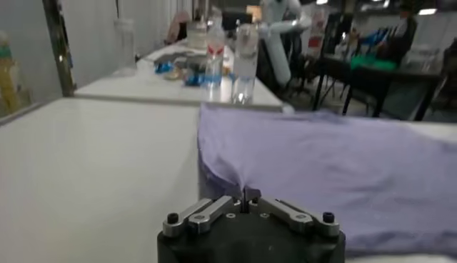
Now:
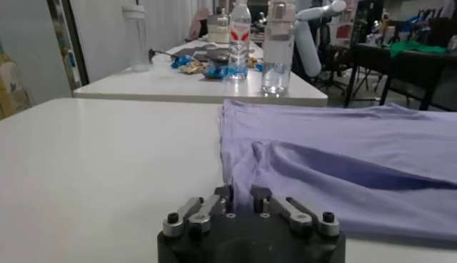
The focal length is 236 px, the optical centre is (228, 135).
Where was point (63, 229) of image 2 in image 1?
[100, 181]
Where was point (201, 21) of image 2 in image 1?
[180, 24]
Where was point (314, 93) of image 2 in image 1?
[272, 101]
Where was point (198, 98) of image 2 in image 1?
[180, 102]
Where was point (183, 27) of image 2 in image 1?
[162, 29]
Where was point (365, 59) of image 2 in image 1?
[331, 70]
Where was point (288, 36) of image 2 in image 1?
[252, 56]
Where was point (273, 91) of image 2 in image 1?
[240, 98]
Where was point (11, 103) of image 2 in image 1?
[16, 101]
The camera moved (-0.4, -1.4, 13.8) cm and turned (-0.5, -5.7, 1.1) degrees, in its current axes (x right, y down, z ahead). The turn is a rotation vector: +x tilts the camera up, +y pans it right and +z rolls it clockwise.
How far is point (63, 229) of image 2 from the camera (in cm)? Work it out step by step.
In image 1: (100, 181)
Lens distortion: small
Without the rotation = (100, 181) rotated by (0.5, 5.7, -1.1) degrees = (130, 179)
Shift in x = 130 - 63 = 67 px
Pixels from centre = 130 - 228 = -98 px
Depth = (focal length · move right - pixels from centre · move ahead) / shift = (236 · (-0.4) - (-98) · 13.8) / 67 = (-94.4 - (-1352.4)) / 67 = 1258 / 67 = 18.8 cm
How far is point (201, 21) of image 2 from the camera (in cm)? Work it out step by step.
In image 1: (180, 24)
Lens distortion: small
Without the rotation = (180, 24) rotated by (0.5, 5.7, -1.1) degrees = (202, 24)
Shift in y = 24 - 21 = 3 px, too small to triangulate
Depth by eye ≈ 453.3 cm
